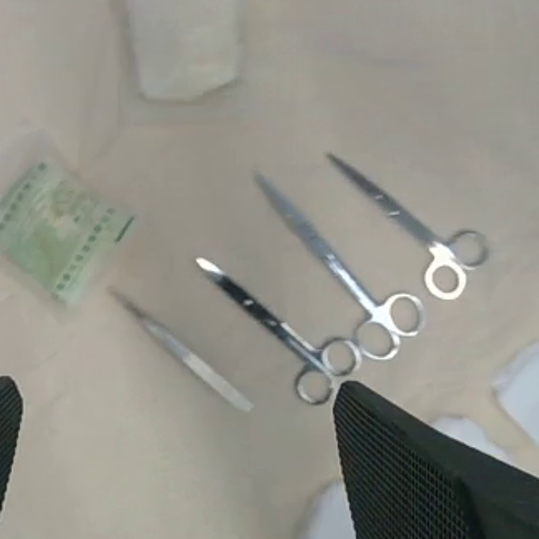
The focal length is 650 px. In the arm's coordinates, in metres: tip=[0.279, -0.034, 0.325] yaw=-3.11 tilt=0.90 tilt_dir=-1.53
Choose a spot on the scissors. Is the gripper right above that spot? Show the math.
Scissors: at (445, 260)
Spot straight below the gripper: (184, 346)
Gap right in the picture ~ 0.186 m
Gap up in the picture ~ 0.063 m
Picture right, in the arm's axes = (cos(yaw), sin(yaw)) = (cos(-3.11), sin(-3.11)) = (-1.000, -0.032)
Picture up, in the arm's axes = (-sin(yaw), cos(yaw)) = (0.032, -1.000)
Move = gap right * picture right + gap up * picture up = 0.186 * (-1.000, -0.032) + 0.063 * (0.032, -1.000) = (-0.184, -0.069) m
New position = tip + move = (0.279, -0.034) + (-0.184, -0.069) = (0.095, -0.103) m
Distance to move = sqrt((-0.184)**2 + (-0.069)**2) = 0.197 m
Lined up (within 0.02 m)? 0.197 >= 0.02, so no
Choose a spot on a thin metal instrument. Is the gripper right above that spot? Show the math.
Thin metal instrument: at (153, 326)
Spot straight below the gripper: (184, 346)
Gap right in the picture ~ -0.022 m
Gap up in the picture ~ 0.014 m
Picture right, in the arm's axes = (cos(yaw), sin(yaw)) = (cos(-3.11), sin(-3.11)) = (-1.000, -0.032)
Picture up, in the arm's axes = (-sin(yaw), cos(yaw)) = (0.032, -1.000)
Move = gap right * picture right + gap up * picture up = -0.022 * (-1.000, -0.032) + 0.014 * (0.032, -1.000) = (0.022, -0.013) m
New position = tip + move = (0.279, -0.034) + (0.022, -0.013) = (0.301, -0.047) m
Distance to move = sqrt(0.022**2 + (-0.013)**2) = 0.026 m
Lined up (within 0.02 m)? 0.026 >= 0.02, so no
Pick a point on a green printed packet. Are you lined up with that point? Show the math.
Green printed packet: at (54, 227)
Spot straight below the gripper: (184, 346)
Gap right in the picture ~ -0.088 m
Gap up in the picture ~ 0.080 m
Picture right, in the arm's axes = (cos(yaw), sin(yaw)) = (cos(-3.11), sin(-3.11)) = (-1.000, -0.032)
Picture up, in the arm's axes = (-sin(yaw), cos(yaw)) = (0.032, -1.000)
Move = gap right * picture right + gap up * picture up = -0.088 * (-1.000, -0.032) + 0.080 * (0.032, -1.000) = (0.091, -0.077) m
New position = tip + move = (0.279, -0.034) + (0.091, -0.077) = (0.370, -0.111) m
Distance to move = sqrt(0.091**2 + (-0.077)**2) = 0.119 m
Lined up (within 0.02 m)? 0.119 >= 0.02, so no
